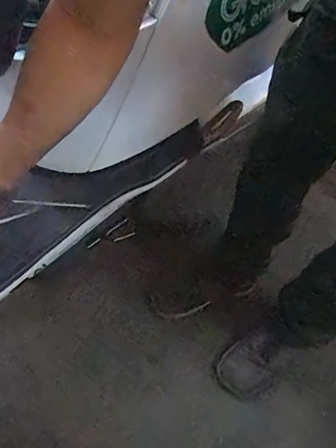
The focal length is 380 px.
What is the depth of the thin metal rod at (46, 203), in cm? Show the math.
Opposite edges: (12, 201), (89, 207)
Physical size ~ 13.2 cm
Size in the image = sqrt((89 - 12)**2 + (207 - 201)**2) = 77 px
Distance from the camera = focal length * physical size / size in the image = 380 * 13.2 / 77 = 65.1 cm
